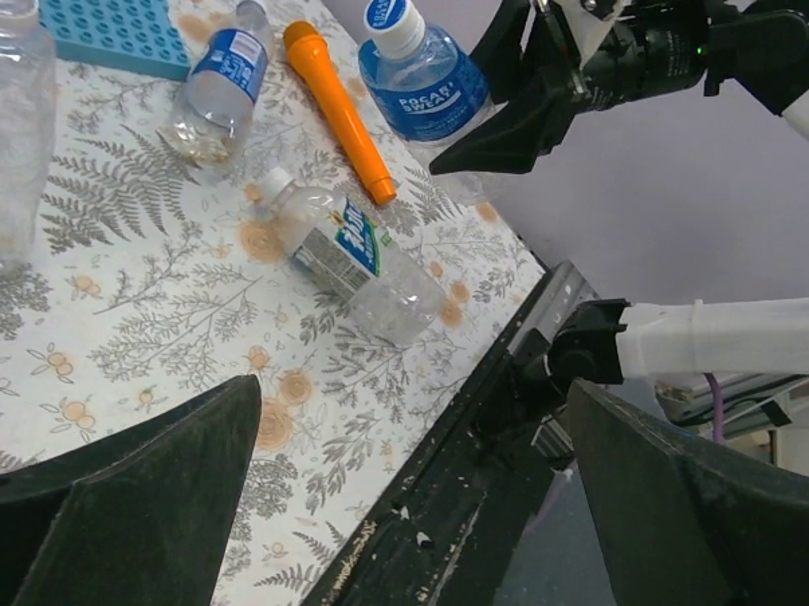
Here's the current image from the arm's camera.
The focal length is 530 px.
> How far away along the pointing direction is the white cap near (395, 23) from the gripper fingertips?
230 mm more.
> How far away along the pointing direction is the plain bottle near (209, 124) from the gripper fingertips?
353 mm more.
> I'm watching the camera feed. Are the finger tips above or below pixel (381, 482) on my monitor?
The finger tips appear above pixel (381, 482) in the picture.
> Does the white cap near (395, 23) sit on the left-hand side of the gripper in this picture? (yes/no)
Yes
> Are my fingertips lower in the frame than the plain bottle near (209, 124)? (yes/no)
Yes.
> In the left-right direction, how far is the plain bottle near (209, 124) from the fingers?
Looks like 187 mm left.
